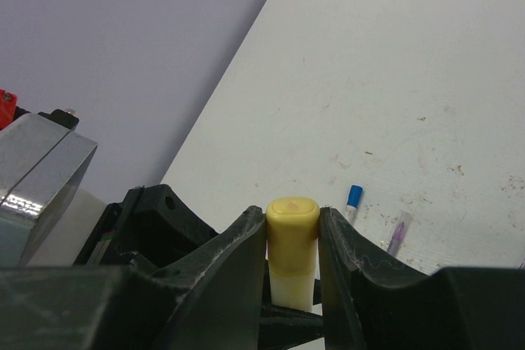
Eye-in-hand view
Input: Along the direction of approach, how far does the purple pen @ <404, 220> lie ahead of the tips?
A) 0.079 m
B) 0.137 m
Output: B) 0.137 m
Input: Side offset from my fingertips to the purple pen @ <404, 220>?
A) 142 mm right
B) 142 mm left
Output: A) 142 mm right
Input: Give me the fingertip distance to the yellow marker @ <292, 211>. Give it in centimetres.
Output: 1.6 cm
